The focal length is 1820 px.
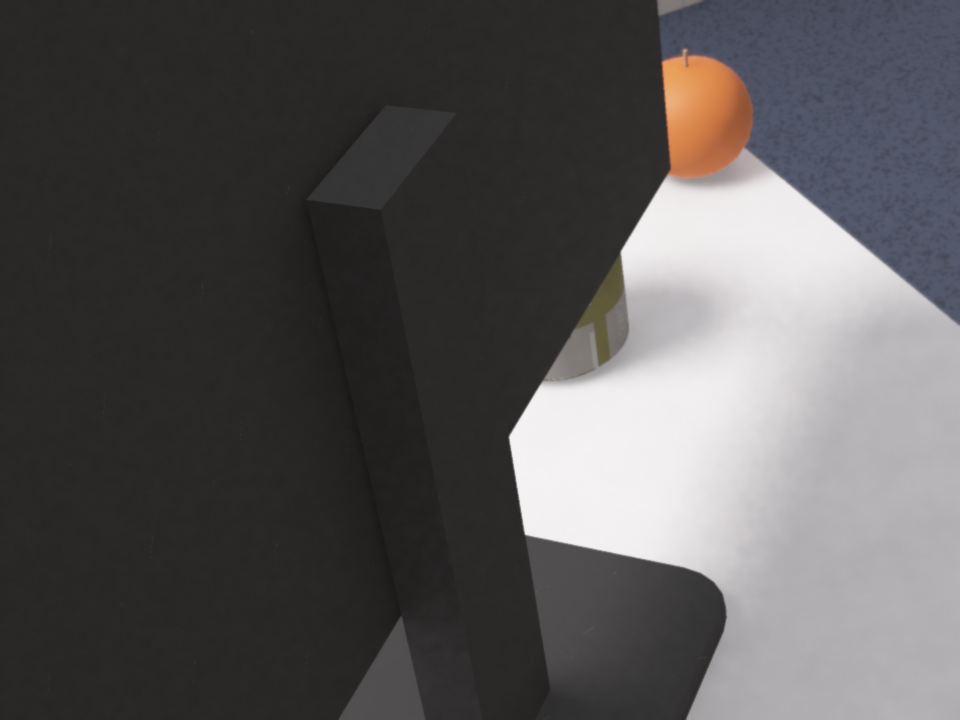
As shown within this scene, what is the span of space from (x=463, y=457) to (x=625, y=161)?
0.231m

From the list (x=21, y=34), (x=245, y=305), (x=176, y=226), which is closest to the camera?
(x=21, y=34)

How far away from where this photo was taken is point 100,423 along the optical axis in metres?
0.466

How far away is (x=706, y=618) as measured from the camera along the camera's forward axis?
2.480 feet

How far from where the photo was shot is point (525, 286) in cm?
71.7

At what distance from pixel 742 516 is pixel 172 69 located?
0.421m

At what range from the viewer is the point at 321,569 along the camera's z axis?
1.945 ft

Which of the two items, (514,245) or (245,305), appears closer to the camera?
(245,305)

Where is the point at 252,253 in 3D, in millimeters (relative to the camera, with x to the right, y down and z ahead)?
(-65, -31, 523)

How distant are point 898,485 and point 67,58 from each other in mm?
496

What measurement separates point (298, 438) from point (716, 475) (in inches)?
12.61

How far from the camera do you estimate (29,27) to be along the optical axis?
417mm

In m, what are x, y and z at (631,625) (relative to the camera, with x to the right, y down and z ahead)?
(0.063, 0.110, 0.758)

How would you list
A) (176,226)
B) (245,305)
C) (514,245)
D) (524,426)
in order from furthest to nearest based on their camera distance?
1. (524,426)
2. (514,245)
3. (245,305)
4. (176,226)

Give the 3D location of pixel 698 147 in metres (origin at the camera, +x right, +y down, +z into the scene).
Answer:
(0.119, -0.116, 0.996)

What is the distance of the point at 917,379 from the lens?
872 mm

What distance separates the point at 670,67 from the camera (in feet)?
3.307

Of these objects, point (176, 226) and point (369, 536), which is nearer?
point (176, 226)

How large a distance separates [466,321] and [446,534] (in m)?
0.073

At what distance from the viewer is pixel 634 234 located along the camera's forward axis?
99.8 cm

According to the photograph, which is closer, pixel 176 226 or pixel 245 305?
pixel 176 226

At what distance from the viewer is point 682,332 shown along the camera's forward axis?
925mm

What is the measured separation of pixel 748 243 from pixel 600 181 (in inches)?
8.71
